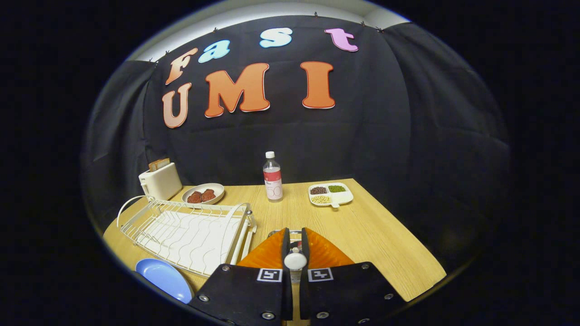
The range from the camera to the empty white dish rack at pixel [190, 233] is 29.6 cm.
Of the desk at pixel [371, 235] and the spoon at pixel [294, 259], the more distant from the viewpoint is the desk.
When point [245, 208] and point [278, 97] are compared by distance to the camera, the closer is point [245, 208].
